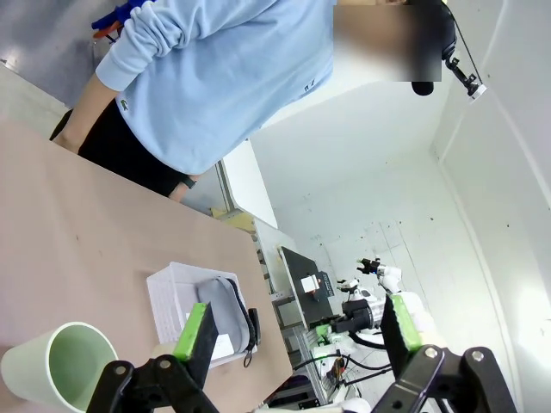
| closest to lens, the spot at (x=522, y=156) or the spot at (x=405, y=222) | The spot at (x=522, y=156). |
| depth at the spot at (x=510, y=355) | 2.24 m. |
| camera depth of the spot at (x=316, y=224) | 3.36 m. |
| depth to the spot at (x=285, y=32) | 0.53 m. |
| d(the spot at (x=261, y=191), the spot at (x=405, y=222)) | 2.02 m. |
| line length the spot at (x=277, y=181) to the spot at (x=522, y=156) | 2.26 m. |
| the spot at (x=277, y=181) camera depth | 3.09 m. |
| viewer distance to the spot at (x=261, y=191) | 1.66 m. |
